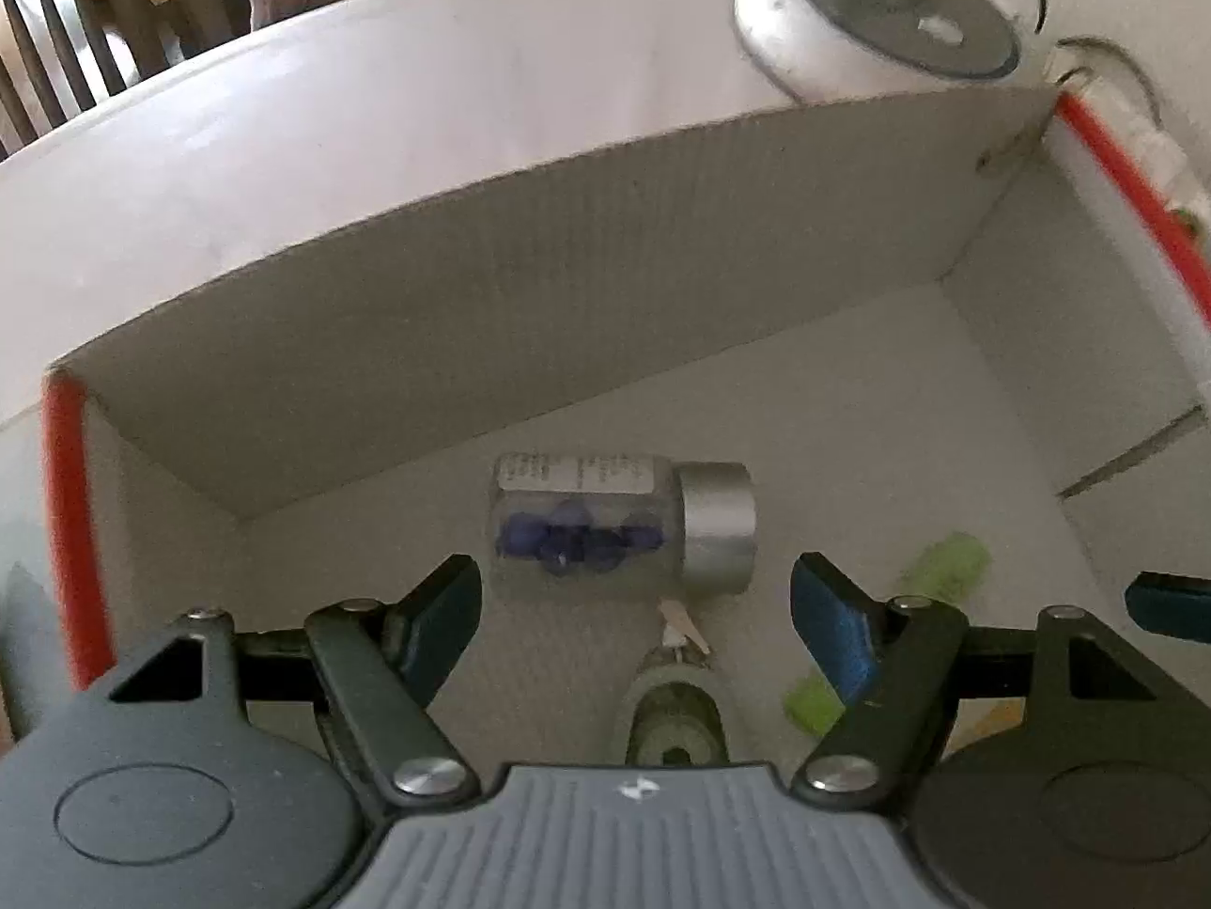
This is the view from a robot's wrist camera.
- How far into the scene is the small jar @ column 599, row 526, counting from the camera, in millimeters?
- 190 millimeters.
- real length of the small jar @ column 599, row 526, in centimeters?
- 7.2 centimeters.
